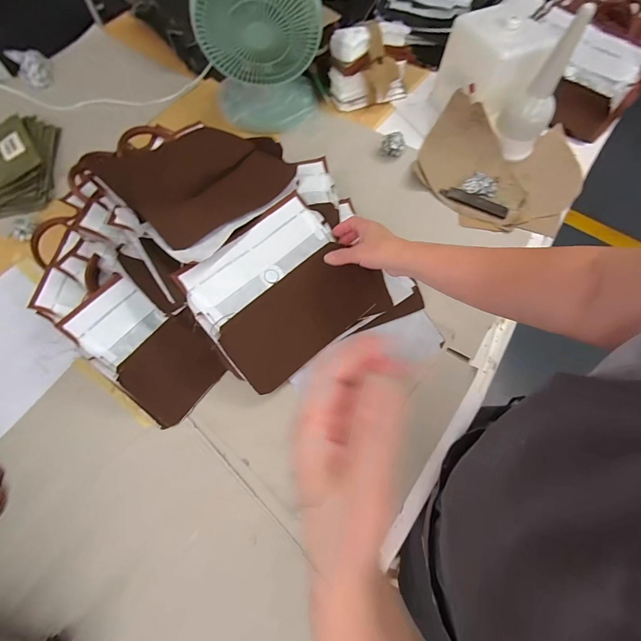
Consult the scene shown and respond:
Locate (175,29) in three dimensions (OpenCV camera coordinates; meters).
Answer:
(-0.321, -0.642, 0.755)

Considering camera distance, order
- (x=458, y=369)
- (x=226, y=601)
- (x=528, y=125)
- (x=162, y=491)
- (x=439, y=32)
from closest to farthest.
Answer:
(x=226, y=601) → (x=162, y=491) → (x=458, y=369) → (x=528, y=125) → (x=439, y=32)

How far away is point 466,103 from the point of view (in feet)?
2.252

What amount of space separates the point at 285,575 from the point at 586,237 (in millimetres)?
1799

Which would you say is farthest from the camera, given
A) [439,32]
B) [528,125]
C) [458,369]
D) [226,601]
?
[439,32]

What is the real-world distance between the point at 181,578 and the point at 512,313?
53.4 centimetres

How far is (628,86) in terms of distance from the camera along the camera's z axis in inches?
28.12

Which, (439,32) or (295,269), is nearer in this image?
(295,269)

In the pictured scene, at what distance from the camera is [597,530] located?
0.616 ft

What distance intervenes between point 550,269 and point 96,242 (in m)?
0.586

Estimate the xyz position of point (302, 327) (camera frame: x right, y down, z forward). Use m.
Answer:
(-0.028, 0.010, 0.544)

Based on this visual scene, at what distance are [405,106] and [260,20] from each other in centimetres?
35.2

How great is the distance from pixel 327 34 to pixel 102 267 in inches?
26.13

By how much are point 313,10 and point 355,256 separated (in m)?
0.434

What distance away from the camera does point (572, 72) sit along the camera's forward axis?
2.481 feet

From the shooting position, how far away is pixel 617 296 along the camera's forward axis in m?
0.303

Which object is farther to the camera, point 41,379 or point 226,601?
point 41,379

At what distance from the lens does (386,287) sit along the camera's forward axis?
0.576 metres

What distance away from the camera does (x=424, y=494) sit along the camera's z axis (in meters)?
0.485

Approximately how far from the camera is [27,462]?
513mm

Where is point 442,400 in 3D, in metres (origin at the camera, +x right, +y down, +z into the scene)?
(0.192, 0.126, 0.538)

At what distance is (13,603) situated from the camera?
43.7 centimetres

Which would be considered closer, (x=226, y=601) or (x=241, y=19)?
(x=226, y=601)
